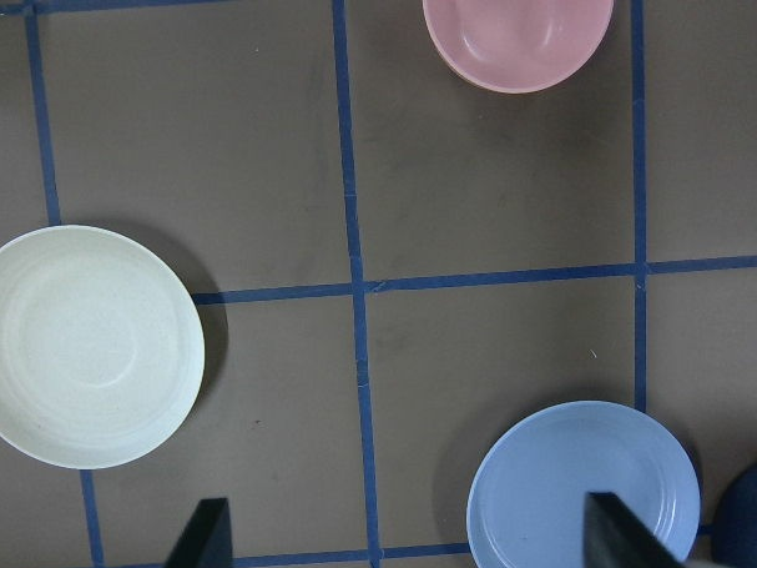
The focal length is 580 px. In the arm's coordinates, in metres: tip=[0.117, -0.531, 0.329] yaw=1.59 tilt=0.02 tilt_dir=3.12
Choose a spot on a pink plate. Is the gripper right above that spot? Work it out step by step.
Pink plate: at (514, 46)
Where the gripper would land: (376, 340)
Error right in the picture ~ 0.113 m
Error up in the picture ~ 0.236 m
Picture right, in the arm's axes = (cos(yaw), sin(yaw)) = (cos(1.59), sin(1.59)) = (-0.019, 1.000)
Picture up, in the arm's axes = (-sin(yaw), cos(yaw)) = (-1.000, -0.019)
Move = error right * picture right + error up * picture up = 0.113 * (-0.019, 1.000) + 0.236 * (-1.000, -0.019) = (-0.238, 0.109) m
Target = tip + move = (0.117, -0.531) + (-0.238, 0.109) = (-0.121, -0.422) m
Length of the move = sqrt((-0.238)**2 + 0.109**2) = 0.262 m
Lined up (within 0.02 m)? 0.262 >= 0.02, so no
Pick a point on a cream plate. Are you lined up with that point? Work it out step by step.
Cream plate: at (81, 352)
Where the gripper would land: (376, 340)
Error right in the picture ~ -0.249 m
Error up in the picture ~ -0.005 m
Picture right, in the arm's axes = (cos(yaw), sin(yaw)) = (cos(1.59), sin(1.59)) = (-0.019, 1.000)
Picture up, in the arm's axes = (-sin(yaw), cos(yaw)) = (-1.000, -0.019)
Move = error right * picture right + error up * picture up = -0.249 * (-0.019, 1.000) + (-0.005) * (-1.000, -0.019) = (0.010, -0.249) m
Target = tip + move = (0.117, -0.531) + (0.010, -0.249) = (0.127, -0.780) m
Length of the move = sqrt(0.010**2 + (-0.249)**2) = 0.249 m
Lined up (within 0.02 m)? 0.249 >= 0.02, so no
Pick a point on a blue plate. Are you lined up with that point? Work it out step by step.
Blue plate: at (575, 448)
Where the gripper would land: (376, 340)
Error right in the picture ~ 0.172 m
Error up in the picture ~ -0.098 m
Picture right, in the arm's axes = (cos(yaw), sin(yaw)) = (cos(1.59), sin(1.59)) = (-0.019, 1.000)
Picture up, in the arm's axes = (-sin(yaw), cos(yaw)) = (-1.000, -0.019)
Move = error right * picture right + error up * picture up = 0.172 * (-0.019, 1.000) + (-0.098) * (-1.000, -0.019) = (0.095, 0.174) m
Target = tip + move = (0.117, -0.531) + (0.095, 0.174) = (0.212, -0.357) m
Length of the move = sqrt(0.095**2 + 0.174**2) = 0.198 m
Lined up (within 0.02 m)? 0.198 >= 0.02, so no
